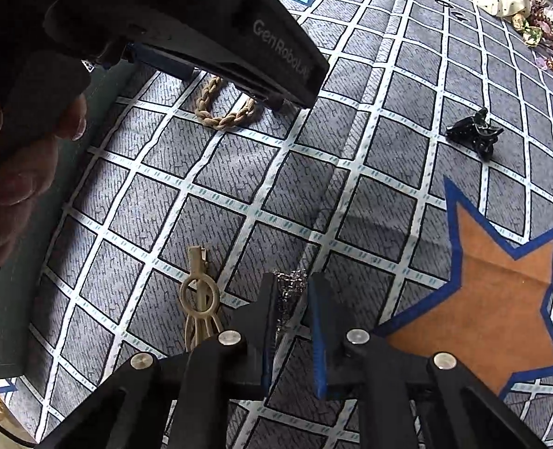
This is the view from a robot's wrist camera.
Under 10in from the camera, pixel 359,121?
Yes
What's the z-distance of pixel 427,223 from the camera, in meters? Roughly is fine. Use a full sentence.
Pixel 427,223 is at a depth of 0.13m.
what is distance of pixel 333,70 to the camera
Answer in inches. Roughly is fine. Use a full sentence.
The distance from the camera to pixel 333,70 is 6in.
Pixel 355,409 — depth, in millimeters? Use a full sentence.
From where the picture was taken, pixel 355,409 is about 106mm away.
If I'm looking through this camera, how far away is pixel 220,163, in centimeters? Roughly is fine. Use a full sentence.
The estimated depth of pixel 220,163 from the camera is 14cm.
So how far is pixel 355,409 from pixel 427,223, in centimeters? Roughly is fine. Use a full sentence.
The estimated distance from pixel 427,223 to pixel 355,409 is 10cm.
